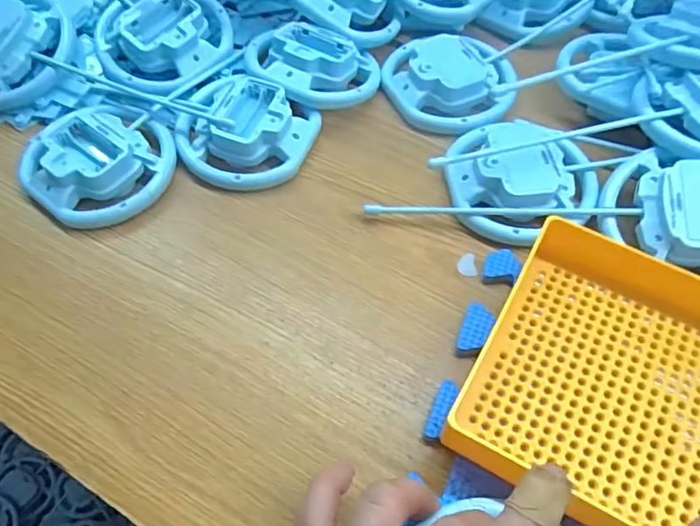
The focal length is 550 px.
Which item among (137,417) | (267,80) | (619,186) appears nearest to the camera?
(137,417)

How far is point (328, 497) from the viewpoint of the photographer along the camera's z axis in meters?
0.241

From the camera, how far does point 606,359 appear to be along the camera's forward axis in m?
0.308

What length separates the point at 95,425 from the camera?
294 millimetres

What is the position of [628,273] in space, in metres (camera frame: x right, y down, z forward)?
(0.160, 0.006, 0.323)

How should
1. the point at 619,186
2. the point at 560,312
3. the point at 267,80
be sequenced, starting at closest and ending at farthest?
the point at 560,312 < the point at 619,186 < the point at 267,80

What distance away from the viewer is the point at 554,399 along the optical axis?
294mm

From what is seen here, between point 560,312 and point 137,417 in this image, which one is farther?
point 560,312

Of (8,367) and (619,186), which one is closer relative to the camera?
(8,367)

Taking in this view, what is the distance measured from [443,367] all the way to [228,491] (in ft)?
0.452

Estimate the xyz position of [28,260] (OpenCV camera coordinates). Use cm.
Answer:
(-21.1, -0.2, 35.4)

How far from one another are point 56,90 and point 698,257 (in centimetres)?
47.4

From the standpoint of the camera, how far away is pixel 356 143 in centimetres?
42.9

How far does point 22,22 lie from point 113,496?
0.370m

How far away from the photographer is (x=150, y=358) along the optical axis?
314mm

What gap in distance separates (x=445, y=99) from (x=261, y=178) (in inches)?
6.30

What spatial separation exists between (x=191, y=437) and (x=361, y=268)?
14.8cm

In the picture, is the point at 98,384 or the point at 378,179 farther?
the point at 378,179

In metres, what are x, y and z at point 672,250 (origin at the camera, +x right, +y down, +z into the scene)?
(0.198, -0.007, 0.348)

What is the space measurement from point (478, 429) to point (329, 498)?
0.088 metres

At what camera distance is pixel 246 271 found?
35.4cm

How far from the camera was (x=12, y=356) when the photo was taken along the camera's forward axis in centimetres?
31.6

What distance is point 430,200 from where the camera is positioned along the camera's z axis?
39.6 cm
